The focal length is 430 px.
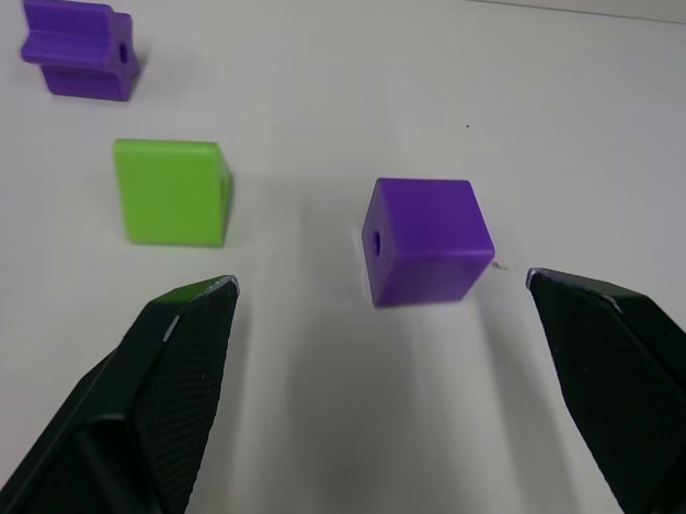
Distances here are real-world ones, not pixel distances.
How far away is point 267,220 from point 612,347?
0.361 ft

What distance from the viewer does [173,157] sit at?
11.9cm

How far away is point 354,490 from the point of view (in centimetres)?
10.5

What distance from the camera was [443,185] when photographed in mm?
128

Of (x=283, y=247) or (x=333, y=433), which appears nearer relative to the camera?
(x=333, y=433)

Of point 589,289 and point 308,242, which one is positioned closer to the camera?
point 589,289

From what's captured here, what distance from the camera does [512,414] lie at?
0.123 m

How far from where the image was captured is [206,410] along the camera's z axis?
8.2 cm

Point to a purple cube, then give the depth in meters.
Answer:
[424, 241], 0.115 meters

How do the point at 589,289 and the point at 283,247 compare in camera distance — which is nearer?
the point at 589,289

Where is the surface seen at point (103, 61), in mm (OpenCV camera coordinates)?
(-86, -70, 152)

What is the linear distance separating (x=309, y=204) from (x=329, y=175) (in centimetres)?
1.7

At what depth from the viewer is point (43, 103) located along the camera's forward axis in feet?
0.564

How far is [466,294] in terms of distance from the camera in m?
0.146

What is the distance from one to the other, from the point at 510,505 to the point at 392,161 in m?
0.125

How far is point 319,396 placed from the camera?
11.8 centimetres

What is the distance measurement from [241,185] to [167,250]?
0.121 ft

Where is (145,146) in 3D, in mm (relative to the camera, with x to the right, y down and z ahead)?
(-54, -30, 117)
